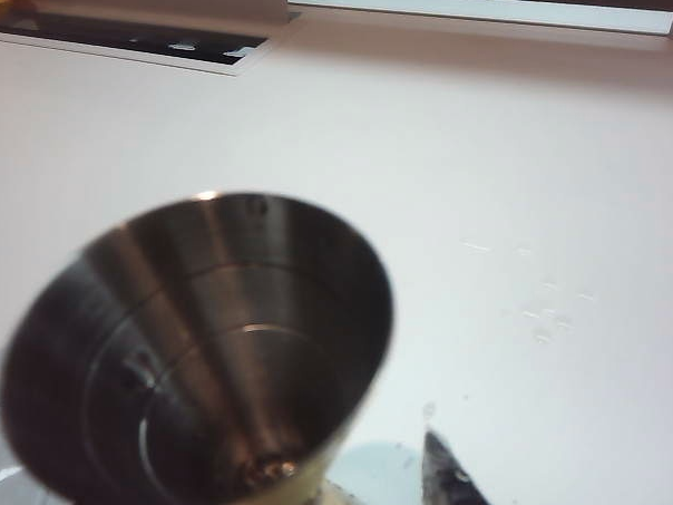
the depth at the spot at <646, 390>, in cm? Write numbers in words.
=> Eighteen centimetres.
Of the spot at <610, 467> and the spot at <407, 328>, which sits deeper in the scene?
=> The spot at <407, 328>.
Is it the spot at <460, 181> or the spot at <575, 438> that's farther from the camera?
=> The spot at <460, 181>.
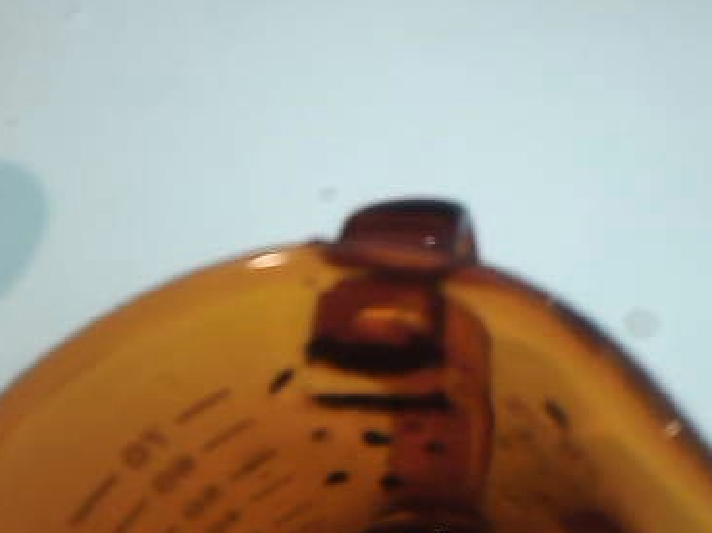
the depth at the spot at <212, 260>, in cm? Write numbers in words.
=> Sixteen centimetres.
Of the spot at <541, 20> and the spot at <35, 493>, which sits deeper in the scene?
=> The spot at <541, 20>.
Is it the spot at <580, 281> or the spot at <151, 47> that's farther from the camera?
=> The spot at <151, 47>.
